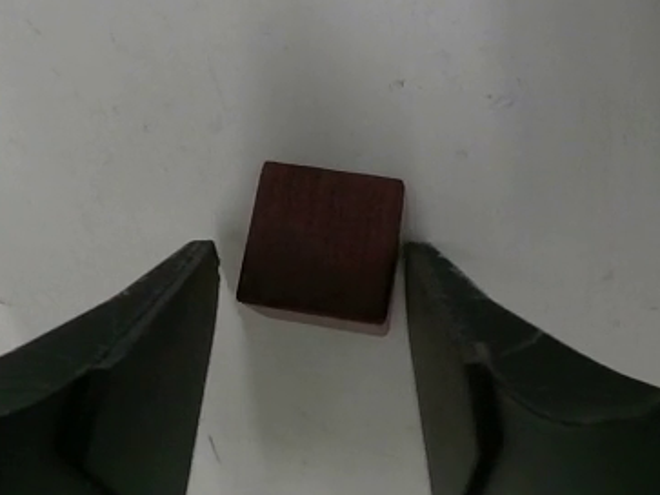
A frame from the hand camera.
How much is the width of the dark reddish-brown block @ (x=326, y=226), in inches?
1.2 in.
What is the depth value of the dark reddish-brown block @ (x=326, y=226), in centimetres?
14.2 cm.
